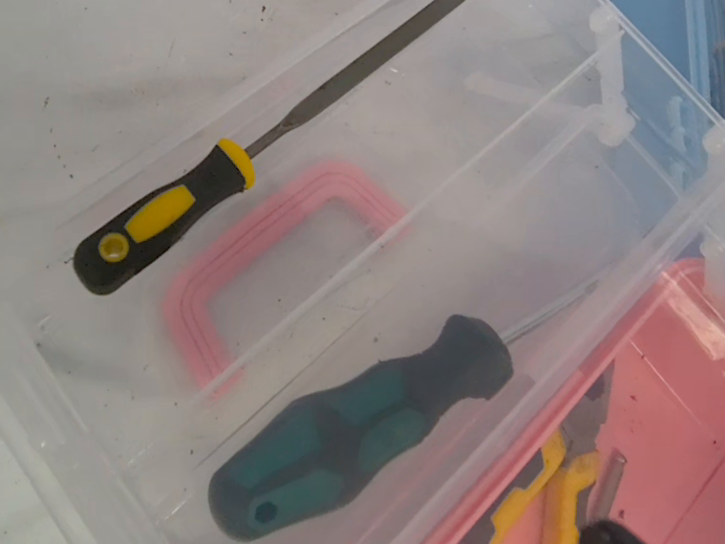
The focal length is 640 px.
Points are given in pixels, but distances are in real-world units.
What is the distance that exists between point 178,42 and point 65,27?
0.060 meters

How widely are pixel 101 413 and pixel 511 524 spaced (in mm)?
196

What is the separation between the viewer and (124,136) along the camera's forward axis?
1.019 feet

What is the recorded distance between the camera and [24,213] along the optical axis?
0.285m

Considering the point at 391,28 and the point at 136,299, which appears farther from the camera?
the point at 391,28

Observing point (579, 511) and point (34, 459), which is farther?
point (579, 511)

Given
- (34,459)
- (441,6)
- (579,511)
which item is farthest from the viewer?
(441,6)

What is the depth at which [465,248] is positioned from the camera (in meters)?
0.356

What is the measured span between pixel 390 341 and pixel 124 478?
0.138m

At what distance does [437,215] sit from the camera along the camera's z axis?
35.5cm

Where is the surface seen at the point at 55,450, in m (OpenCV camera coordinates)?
(-0.133, 0.072, 0.270)

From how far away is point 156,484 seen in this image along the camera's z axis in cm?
28.0

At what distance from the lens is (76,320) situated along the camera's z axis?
11.14 inches

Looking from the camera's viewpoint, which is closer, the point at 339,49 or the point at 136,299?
the point at 136,299

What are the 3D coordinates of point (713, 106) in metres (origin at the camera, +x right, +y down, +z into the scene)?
(0.164, -0.076, 0.328)

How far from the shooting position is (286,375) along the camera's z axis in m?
0.310

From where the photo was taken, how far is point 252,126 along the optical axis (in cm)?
33.3

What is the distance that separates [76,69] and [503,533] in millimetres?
299

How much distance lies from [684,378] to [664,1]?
18.8cm

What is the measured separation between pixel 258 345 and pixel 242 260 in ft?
0.130

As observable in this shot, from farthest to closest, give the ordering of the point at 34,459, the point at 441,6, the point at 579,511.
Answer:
the point at 441,6 → the point at 579,511 → the point at 34,459

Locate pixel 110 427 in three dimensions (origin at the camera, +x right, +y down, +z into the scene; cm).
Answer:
(-11.3, 6.4, 27.9)

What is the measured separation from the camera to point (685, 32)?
342mm
